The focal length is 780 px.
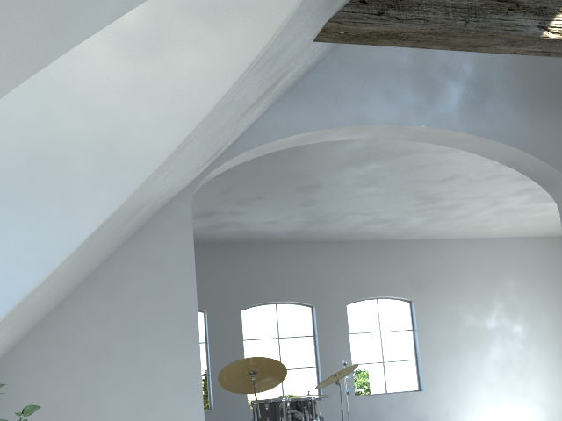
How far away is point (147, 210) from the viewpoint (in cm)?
366

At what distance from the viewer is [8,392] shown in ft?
12.5

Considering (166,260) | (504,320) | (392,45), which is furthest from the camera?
(504,320)

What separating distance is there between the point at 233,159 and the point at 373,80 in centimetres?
104

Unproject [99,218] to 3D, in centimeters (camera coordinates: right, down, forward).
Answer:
(-66, 3, 287)

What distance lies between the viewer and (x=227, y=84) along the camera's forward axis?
2.73m

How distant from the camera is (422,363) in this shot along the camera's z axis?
394 inches

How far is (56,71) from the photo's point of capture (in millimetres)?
2552

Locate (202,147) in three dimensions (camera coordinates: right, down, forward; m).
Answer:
(-0.34, -0.27, 3.43)

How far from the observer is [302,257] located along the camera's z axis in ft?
32.5

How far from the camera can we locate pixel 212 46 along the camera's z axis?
258cm

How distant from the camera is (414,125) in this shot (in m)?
4.82

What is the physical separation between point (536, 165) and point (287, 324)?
5.22 m

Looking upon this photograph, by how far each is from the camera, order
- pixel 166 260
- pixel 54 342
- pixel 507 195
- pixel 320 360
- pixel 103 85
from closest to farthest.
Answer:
pixel 103 85 < pixel 54 342 < pixel 166 260 < pixel 507 195 < pixel 320 360

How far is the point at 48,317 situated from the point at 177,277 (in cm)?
69

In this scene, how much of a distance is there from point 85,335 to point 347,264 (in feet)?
20.9

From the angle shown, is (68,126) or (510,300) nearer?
(68,126)

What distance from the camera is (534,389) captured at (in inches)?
409

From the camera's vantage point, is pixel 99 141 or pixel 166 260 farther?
pixel 166 260

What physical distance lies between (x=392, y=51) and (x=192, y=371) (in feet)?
7.65

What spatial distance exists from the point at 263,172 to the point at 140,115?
4022 mm

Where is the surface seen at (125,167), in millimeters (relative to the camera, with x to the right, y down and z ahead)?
(-562, -152, 2841)

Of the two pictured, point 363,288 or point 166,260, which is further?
point 363,288
